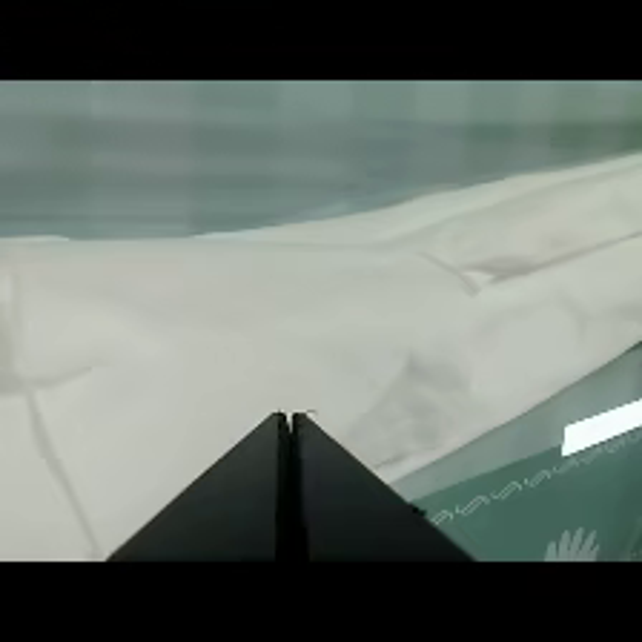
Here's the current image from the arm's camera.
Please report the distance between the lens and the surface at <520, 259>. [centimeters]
39.2 centimeters

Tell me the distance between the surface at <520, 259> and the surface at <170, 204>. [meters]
0.223 meters

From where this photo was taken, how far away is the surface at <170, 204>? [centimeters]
25.1 centimeters

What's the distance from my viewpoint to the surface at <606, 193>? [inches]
17.1 inches

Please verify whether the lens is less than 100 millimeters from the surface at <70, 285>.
No

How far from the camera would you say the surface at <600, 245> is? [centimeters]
44.4 centimeters

